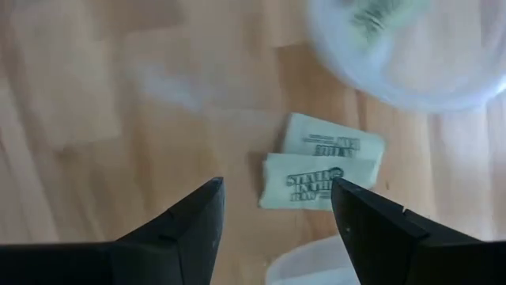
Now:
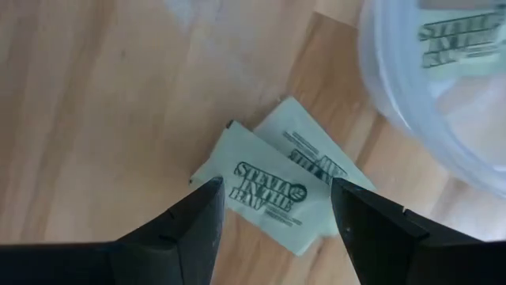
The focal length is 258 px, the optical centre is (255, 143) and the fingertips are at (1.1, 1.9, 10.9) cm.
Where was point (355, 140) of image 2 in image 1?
[351, 115]
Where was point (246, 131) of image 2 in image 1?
[278, 154]
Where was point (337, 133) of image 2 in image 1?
[338, 117]
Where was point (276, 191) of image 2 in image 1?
[321, 181]
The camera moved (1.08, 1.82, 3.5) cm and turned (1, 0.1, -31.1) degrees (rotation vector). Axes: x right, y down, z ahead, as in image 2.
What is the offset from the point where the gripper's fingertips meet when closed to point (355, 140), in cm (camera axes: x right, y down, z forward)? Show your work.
Same point in image 1: (351, 115)
Lens distortion: small
With the camera's turn undone = (351, 115) rotated by (-1, -0.1, 31.1) degrees = (350, 173)
Disparity in y = 173 - 140 = 33 px
Pixels from centre = 173 - 143 = 30 px
Depth = (focal length × move down - pixels from centre × move ahead) / disparity = (258 × 1.82 - 30 × 3.5) / 33 = (469.56 - 105) / 33 = 364.56 / 33 = 11.0 cm
Right of the camera = (x - centre x) × depth / focal length = (355 - 255) × 11.0 / 258 = 4.3 cm
Down from the camera = (y - centre y) × depth / focal length = (140 - 143) × 11.0 / 258 = -0.1 cm
From the fingertips = (right, down, depth) - fingertips = (4.3, -0.1, 11.0) - (1.1, 1.9, 10.9) = (3.2, -2.0, 0.1) cm
Is that point where the fingertips would close? maybe
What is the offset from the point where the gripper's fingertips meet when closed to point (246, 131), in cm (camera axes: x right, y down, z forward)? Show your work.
Same point in image 1: (278, 154)
Lens distortion: small
With the camera's turn undone = (278, 154) rotated by (-1, -0.1, 31.1) degrees = (267, 168)
Disparity in y = 168 - 131 = 37 px
Pixels from centre = 168 - 143 = 25 px
Depth = (focal length × move down - pixels from centre × move ahead) / disparity = (258 × 1.82 - 25 × 3.5) / 37 = (469.56 - 87.5) / 37 = 382.06 / 37 = 10.3 cm
Right of the camera = (x - centre x) × depth / focal length = (246 - 255) × 10.3 / 258 = -0.4 cm
Down from the camera = (y - centre y) × depth / focal length = (131 - 143) × 10.3 / 258 = -0.5 cm
From the fingertips = (right, down, depth) - fingertips = (-0.4, -0.5, 10.3) - (1.1, 1.9, 10.9) = (-1.5, -2.4, -0.6) cm
Is that point where the fingertips would close? no
